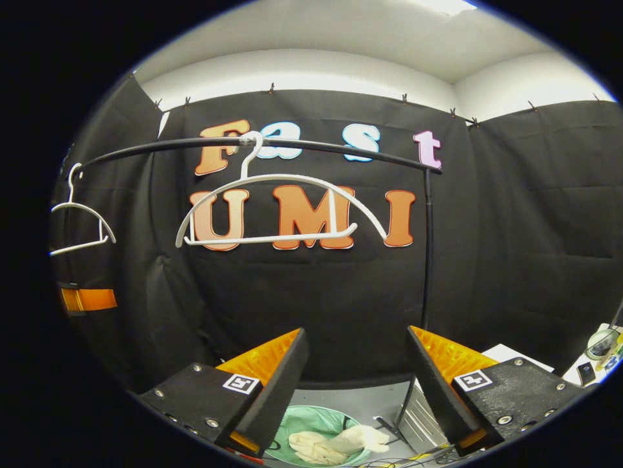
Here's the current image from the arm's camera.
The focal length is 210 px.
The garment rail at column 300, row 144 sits 35.8 centimeters from the camera.
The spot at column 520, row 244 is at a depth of 69.3 centimeters.
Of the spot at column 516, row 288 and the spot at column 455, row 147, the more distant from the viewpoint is the spot at column 455, row 147.
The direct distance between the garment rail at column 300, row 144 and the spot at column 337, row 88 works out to 111.9 centimeters.
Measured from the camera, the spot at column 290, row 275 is 98.3 centimeters away.
